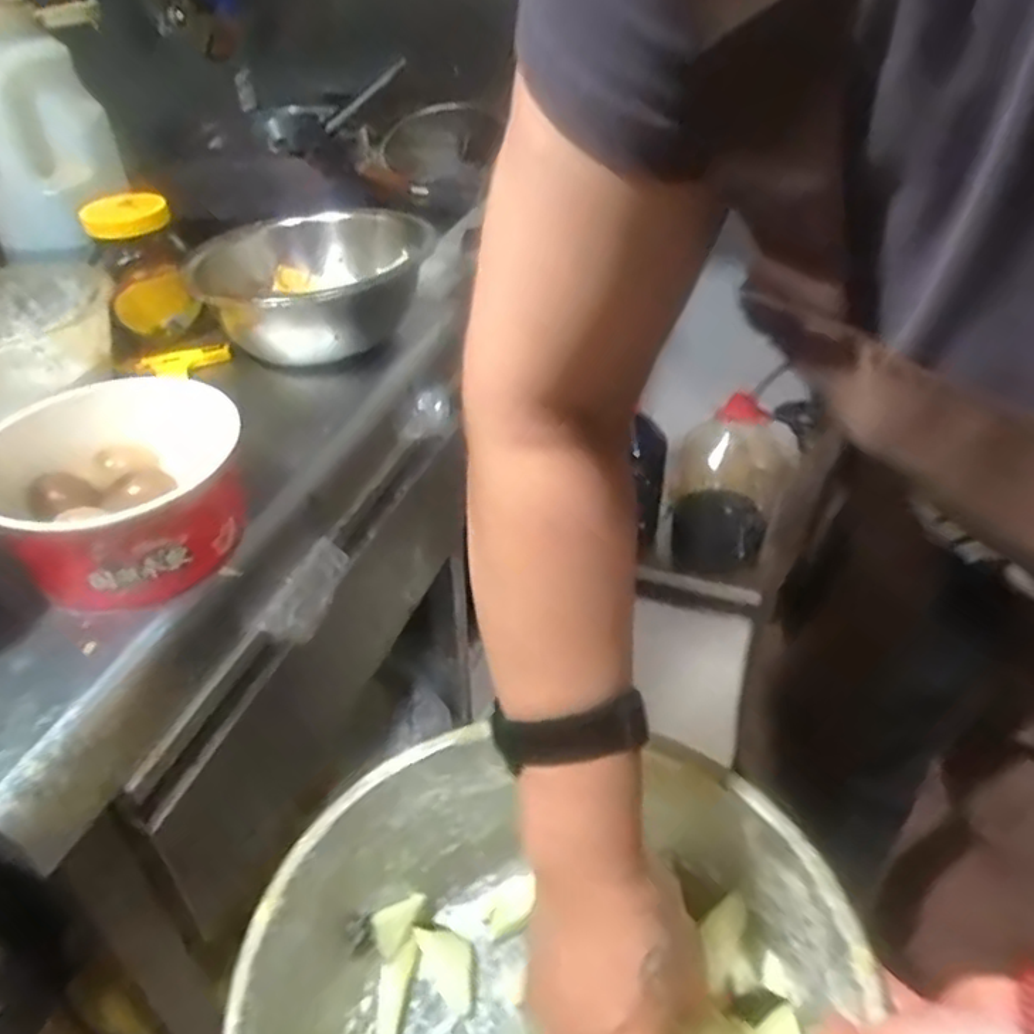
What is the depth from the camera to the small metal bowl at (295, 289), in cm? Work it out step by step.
Edge pixels: (187, 278), (435, 244)
Real span parallel to the image plane ≈ 22.3 cm
Apparent span = √((435 - 187)² + (278 - 244)²) = 250 px
Focal length ≈ 810 px
Distance from the camera = focal length · real span / apparent span = 810 · 22.3 / 250 = 72.3 cm
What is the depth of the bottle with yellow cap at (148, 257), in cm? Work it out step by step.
Edge pixels: (117, 193), (167, 338)
Real span parallel to the image plane ≈ 13.5 cm
Apparent span = √((167 - 117)² + (338 - 193)²) = 153 px
Distance from the camera = focal length · real span / apparent span = 810 · 13.5 / 153 = 71.5 cm
